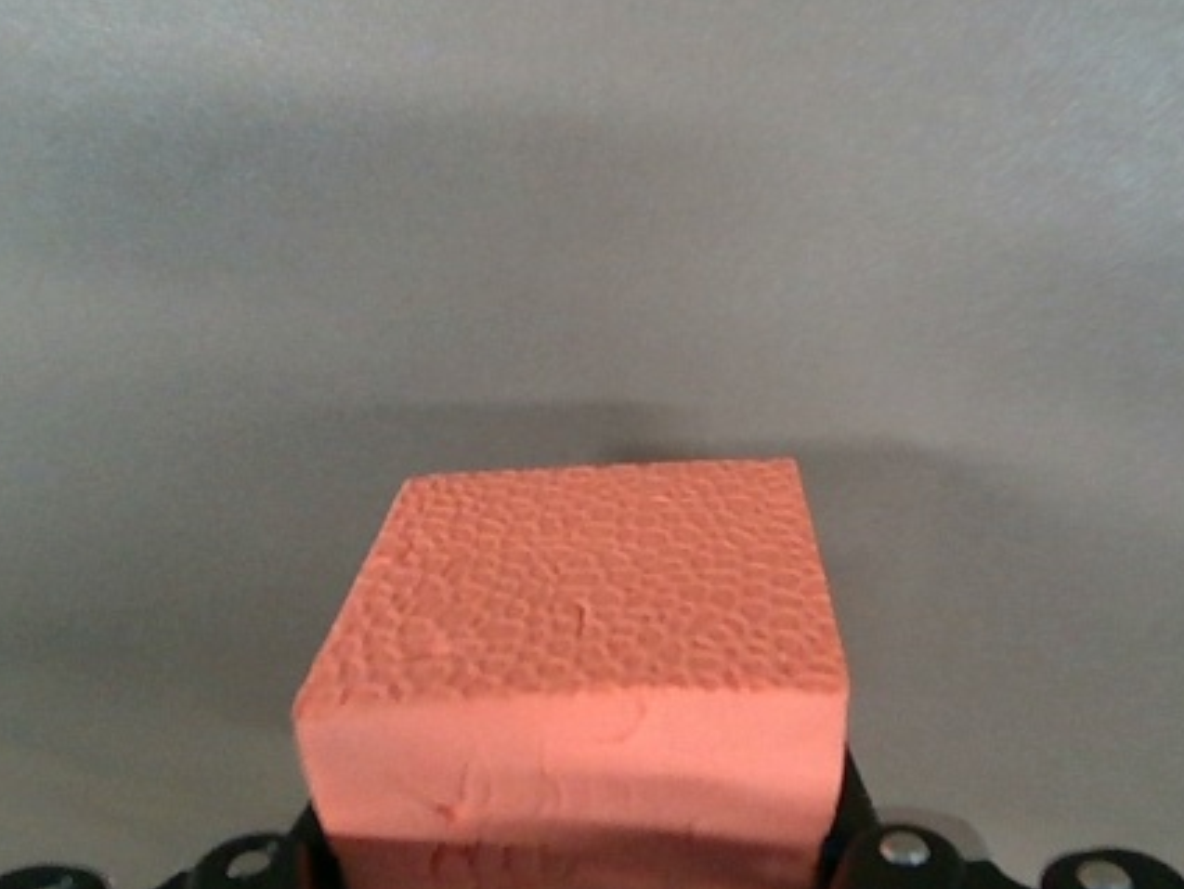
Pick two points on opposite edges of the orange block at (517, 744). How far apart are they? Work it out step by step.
Actual size ≈ 5.8 cm
Opposite edges: (299, 750), (843, 737)
Size in the image = √((843 − 299)² + (750 − 737)²) = 544 px
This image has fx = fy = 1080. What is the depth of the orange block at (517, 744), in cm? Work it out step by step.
Distance = focal length × actual size ÷ size in the image = 1080 × 5.8 ÷ 544 = 11.5 cm
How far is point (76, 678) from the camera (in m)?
0.24
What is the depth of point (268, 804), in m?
0.24
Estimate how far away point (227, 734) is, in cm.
23.8
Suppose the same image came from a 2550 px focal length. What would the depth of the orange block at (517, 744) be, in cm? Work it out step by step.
Distance = focal length × actual size ÷ size in the image = 2550 × 5.8 ÷ 544 = 27.2 cm
